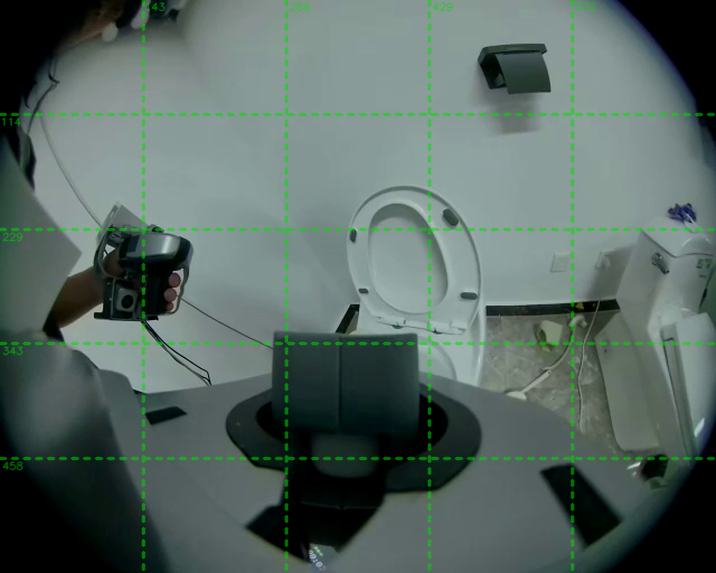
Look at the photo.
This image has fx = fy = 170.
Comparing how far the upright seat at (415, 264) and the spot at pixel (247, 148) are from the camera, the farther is the spot at pixel (247, 148).
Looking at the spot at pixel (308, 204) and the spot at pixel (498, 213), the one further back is the spot at pixel (308, 204).
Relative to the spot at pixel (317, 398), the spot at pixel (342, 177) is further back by 55.8 cm.
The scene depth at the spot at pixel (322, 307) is 105.6 cm.
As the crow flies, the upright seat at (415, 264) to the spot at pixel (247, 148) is 93.5 cm.
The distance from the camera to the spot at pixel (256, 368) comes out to 68.3 cm.
